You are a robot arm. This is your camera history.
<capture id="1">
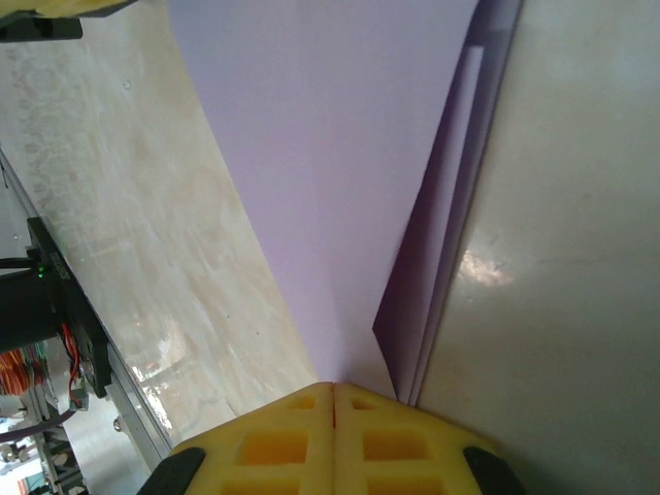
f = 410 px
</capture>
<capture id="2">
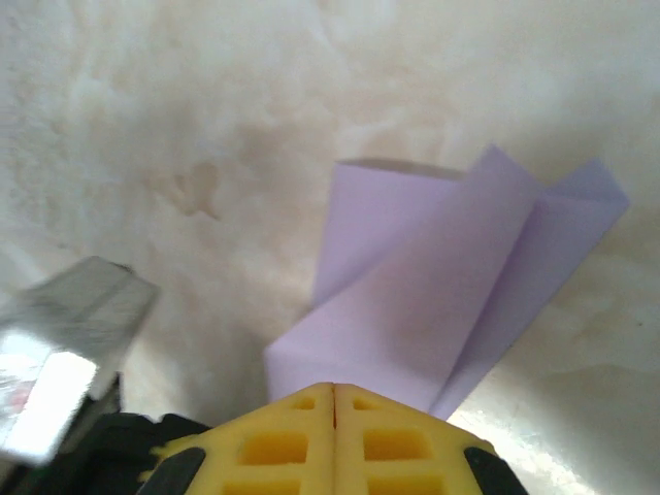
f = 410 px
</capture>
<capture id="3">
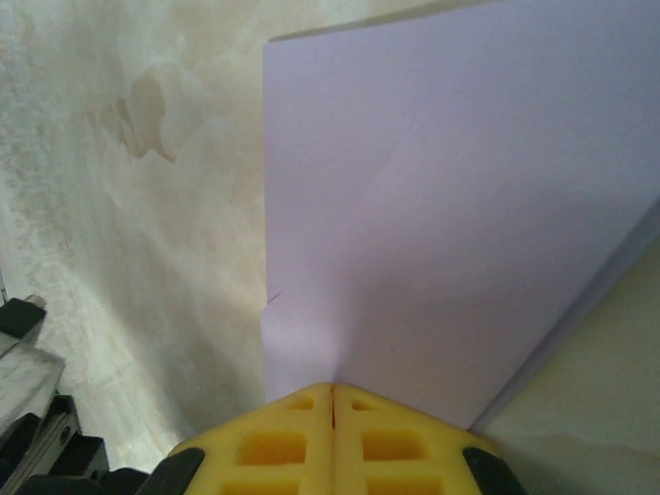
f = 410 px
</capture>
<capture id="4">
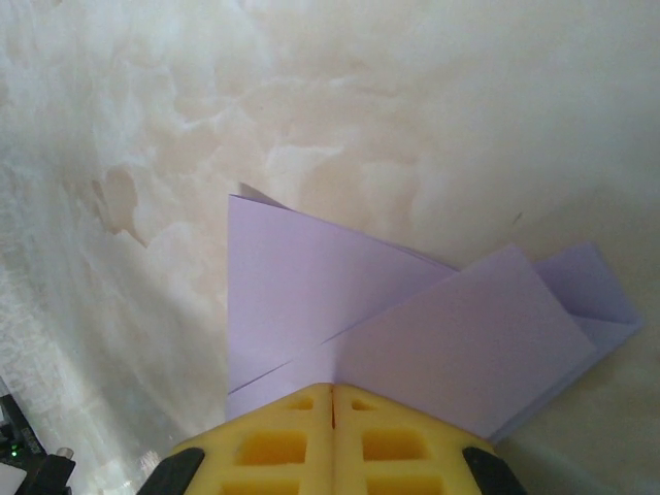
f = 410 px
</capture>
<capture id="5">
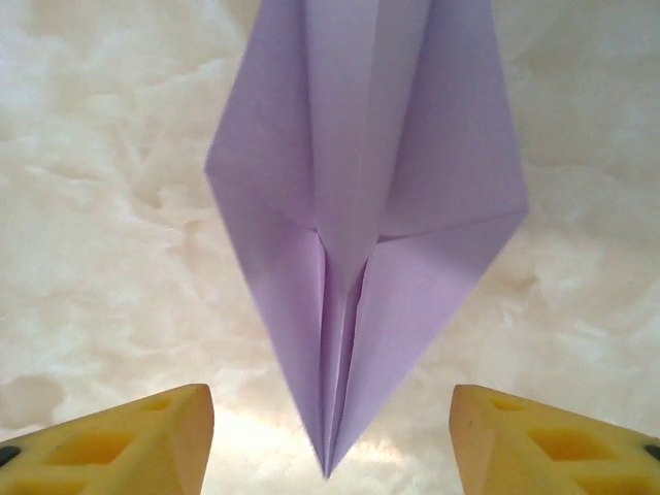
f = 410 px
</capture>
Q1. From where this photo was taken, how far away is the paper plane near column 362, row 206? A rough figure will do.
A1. 14 centimetres.

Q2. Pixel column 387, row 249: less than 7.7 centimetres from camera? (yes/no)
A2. No.

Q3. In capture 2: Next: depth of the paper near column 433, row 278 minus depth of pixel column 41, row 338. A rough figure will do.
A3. 2 centimetres.

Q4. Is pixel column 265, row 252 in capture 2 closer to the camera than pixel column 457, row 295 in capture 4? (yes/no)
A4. No.

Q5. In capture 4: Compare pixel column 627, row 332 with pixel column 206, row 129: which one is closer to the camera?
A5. Pixel column 627, row 332.

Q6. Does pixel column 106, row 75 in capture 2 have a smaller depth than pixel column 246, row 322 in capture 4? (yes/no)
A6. No.

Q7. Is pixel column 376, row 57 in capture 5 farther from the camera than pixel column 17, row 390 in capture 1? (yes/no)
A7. No.

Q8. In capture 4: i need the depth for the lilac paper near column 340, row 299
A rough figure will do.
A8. 9 centimetres.

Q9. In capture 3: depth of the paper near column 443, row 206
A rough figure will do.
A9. 6 centimetres.

